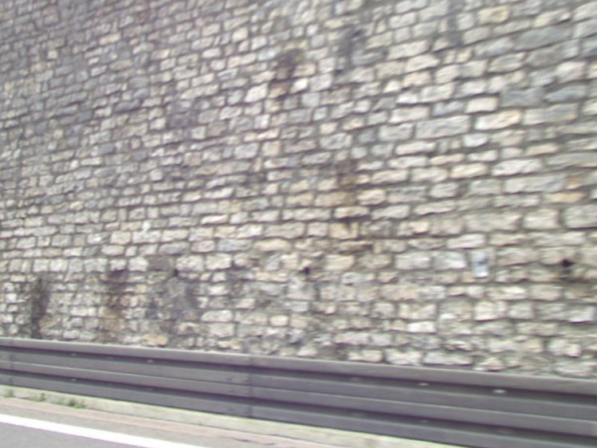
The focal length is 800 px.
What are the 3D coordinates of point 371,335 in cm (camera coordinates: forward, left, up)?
(791, -69, -106)

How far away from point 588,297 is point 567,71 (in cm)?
201

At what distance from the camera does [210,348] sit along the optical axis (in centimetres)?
899

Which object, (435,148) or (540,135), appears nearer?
(540,135)

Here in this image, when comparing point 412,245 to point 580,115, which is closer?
point 580,115

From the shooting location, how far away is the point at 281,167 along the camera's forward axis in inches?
355

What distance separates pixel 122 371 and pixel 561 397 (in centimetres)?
476

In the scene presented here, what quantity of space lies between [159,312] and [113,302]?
837 millimetres

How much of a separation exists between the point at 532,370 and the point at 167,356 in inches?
149

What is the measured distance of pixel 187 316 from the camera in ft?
30.3

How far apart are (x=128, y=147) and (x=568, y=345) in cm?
614

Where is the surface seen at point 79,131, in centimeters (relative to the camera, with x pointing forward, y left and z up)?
(1119, 315, 130)

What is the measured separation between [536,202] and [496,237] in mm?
442

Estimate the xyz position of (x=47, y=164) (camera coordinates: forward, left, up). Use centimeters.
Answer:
(1141, 370, 86)

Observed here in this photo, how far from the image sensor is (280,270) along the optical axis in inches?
343

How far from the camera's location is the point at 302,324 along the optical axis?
8.37m

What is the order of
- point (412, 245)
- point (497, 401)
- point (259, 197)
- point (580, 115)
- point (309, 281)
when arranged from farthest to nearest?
point (259, 197), point (309, 281), point (412, 245), point (580, 115), point (497, 401)

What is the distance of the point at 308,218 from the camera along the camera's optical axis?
28.6 ft

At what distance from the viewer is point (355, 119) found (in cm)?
867

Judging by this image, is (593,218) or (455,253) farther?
(455,253)

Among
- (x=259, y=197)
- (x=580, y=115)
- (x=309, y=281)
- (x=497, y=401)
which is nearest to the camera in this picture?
(x=497, y=401)

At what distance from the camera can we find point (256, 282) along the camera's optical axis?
883 cm

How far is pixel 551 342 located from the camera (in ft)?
22.9
